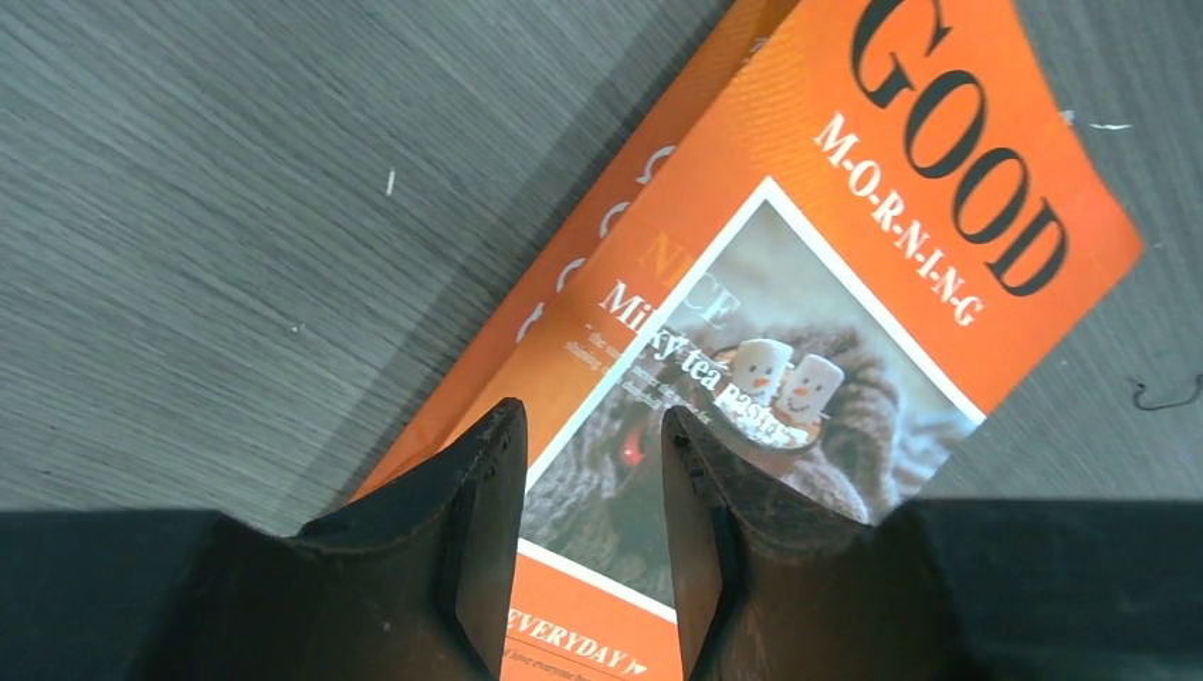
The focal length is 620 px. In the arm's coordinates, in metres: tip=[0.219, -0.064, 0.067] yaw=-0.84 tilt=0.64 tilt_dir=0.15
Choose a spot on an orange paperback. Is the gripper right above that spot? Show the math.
Orange paperback: at (866, 244)
Going straight down, the gripper lands at: (556, 376)
Error right in the picture ≈ 0.103 m
Error up in the picture ≈ 0.031 m
Picture right, in the arm's axes = (cos(yaw), sin(yaw)) = (cos(-0.84), sin(-0.84)) = (0.667, -0.745)
Picture up, in the arm's axes = (-sin(yaw), cos(yaw)) = (0.745, 0.667)
Move = error right × picture right + error up × picture up = 0.103 × (0.667, -0.745) + 0.031 × (0.745, 0.667) = (0.092, -0.056) m
Goal = tip + move = (0.219, -0.064) + (0.092, -0.056) = (0.311, -0.120) m
Distance to move = √(0.092² + (-0.056)²) = 0.108 m
Lined up (within 0.02 m)? 0.108 ≥ 0.02, so no
